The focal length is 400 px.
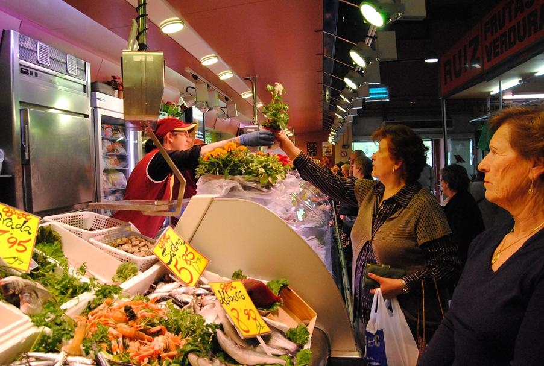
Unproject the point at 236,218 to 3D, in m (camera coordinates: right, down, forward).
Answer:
(-0.18, 0.18, 2.07)

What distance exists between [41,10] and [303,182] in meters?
3.46

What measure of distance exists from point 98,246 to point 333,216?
3231 mm

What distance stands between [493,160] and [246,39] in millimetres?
3641

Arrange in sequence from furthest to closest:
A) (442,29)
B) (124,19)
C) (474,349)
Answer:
(442,29)
(124,19)
(474,349)

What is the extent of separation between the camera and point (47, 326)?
4.37ft

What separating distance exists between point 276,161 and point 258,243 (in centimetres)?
66

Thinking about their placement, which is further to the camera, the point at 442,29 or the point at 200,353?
the point at 442,29

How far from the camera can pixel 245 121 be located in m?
15.6

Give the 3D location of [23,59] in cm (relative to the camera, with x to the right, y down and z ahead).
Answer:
(-272, -135, 439)

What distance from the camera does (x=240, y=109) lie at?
471 inches

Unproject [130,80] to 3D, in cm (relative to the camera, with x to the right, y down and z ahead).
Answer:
(-65, -47, 183)

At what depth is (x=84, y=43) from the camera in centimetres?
559

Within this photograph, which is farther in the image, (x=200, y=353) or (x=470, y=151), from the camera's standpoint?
(x=470, y=151)

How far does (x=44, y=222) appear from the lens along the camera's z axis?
2.08m

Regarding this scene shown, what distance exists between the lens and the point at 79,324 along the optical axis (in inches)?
55.6

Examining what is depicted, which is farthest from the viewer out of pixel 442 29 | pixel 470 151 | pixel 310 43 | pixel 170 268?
pixel 470 151

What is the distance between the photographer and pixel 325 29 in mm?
4277

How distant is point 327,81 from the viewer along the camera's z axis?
7.54 metres

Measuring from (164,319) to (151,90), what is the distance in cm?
101

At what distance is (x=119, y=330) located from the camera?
1.46 meters

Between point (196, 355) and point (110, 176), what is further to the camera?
point (110, 176)

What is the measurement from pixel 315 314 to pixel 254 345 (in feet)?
1.63
